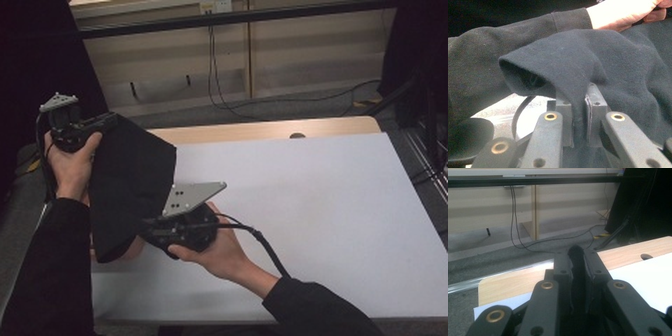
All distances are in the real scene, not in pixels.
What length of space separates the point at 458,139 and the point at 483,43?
188mm

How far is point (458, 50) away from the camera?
184 mm

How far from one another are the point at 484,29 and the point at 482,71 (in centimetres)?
5.2

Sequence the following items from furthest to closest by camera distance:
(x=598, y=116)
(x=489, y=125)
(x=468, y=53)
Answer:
(x=489, y=125), (x=468, y=53), (x=598, y=116)

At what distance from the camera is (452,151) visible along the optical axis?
0.249m

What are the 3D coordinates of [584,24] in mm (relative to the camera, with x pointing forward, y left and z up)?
(192, -32, 76)

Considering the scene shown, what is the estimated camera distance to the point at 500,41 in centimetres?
19.0

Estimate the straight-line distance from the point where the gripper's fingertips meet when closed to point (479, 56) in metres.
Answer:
0.139

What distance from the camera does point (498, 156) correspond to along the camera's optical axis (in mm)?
52

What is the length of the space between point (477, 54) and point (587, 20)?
5.65 inches

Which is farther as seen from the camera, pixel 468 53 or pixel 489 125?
pixel 489 125

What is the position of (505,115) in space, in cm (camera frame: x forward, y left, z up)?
(132.8, 47.2, -27.8)

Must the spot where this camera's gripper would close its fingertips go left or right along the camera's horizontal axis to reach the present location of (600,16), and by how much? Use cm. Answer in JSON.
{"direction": "right", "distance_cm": 4.2}

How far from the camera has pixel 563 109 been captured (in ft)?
0.268

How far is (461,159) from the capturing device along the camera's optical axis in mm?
239

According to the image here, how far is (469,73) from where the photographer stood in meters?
0.187

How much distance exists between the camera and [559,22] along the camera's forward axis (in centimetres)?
19.2

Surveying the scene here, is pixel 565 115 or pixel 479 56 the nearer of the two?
pixel 565 115

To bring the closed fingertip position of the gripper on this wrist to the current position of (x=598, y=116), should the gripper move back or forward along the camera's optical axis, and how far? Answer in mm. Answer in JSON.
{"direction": "back", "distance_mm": 34}

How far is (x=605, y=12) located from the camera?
19.1 centimetres

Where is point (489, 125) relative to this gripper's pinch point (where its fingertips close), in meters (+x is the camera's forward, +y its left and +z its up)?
(0.182, 0.146, -0.074)

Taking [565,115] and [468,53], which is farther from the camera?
[468,53]

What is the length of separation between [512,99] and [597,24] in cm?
143.4

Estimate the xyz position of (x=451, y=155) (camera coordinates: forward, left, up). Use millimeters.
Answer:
(244, 173, -114)

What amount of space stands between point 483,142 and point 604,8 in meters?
0.284

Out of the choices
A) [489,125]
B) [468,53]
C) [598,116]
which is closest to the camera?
[598,116]
